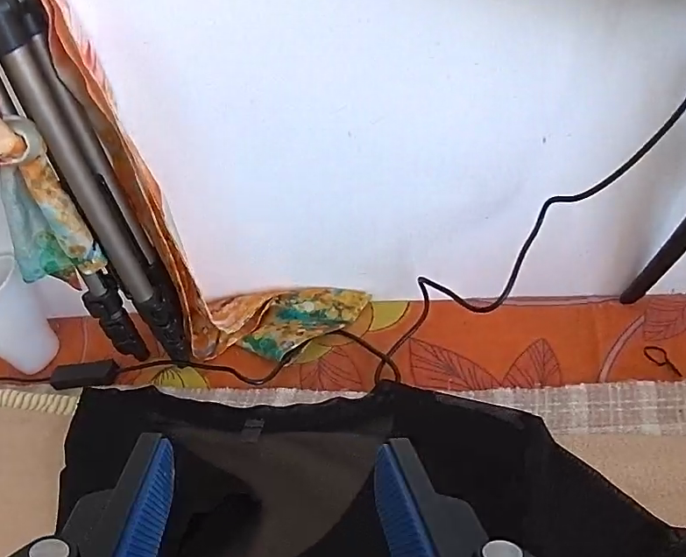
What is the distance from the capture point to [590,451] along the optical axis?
0.885 ft

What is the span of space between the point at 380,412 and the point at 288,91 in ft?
0.652

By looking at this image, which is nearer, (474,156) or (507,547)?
(507,547)

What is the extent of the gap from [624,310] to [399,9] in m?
0.249

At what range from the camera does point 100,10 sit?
26.6 centimetres

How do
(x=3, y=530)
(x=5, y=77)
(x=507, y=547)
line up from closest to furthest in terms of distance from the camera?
(x=507, y=547) < (x=5, y=77) < (x=3, y=530)

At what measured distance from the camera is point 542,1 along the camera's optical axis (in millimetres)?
230

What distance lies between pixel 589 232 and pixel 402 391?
0.519 ft

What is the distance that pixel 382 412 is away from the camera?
1.064ft

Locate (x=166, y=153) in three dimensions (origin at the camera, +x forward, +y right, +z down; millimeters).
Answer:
(337, -114, -84)

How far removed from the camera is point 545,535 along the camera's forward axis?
0.767 feet

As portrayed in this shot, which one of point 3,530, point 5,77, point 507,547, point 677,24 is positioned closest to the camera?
point 507,547

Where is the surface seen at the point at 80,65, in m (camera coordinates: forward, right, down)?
(0.257, -0.141, -0.122)

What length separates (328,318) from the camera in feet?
1.299

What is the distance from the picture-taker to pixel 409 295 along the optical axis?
0.395m

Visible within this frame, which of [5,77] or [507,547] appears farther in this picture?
[5,77]

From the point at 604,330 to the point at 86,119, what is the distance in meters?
0.358

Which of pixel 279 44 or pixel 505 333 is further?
pixel 505 333

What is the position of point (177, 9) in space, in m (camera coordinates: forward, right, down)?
(0.264, -0.087, -0.152)

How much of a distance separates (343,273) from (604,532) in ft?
0.813

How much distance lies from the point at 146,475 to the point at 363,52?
0.800 feet

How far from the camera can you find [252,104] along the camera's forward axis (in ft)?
1.000

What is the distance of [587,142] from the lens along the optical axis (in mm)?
280
